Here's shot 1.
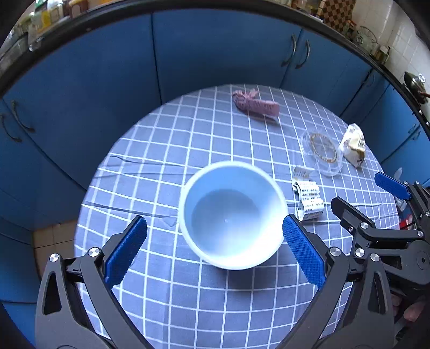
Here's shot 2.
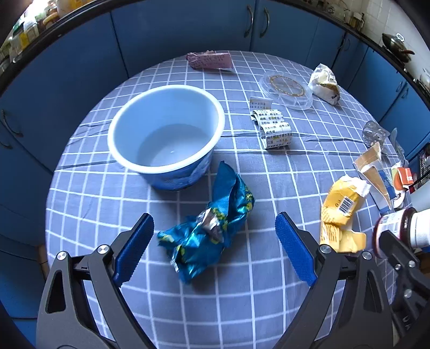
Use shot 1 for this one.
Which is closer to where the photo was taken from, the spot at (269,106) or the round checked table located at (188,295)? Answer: the round checked table located at (188,295)
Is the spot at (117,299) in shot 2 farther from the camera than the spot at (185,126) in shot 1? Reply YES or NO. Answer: NO
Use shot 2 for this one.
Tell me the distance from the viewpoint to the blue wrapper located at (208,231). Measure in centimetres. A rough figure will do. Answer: 10 cm
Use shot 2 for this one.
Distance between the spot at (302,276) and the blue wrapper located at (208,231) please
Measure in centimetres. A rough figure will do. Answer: 6 cm
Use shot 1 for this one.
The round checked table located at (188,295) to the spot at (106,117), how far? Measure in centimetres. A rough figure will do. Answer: 38 cm
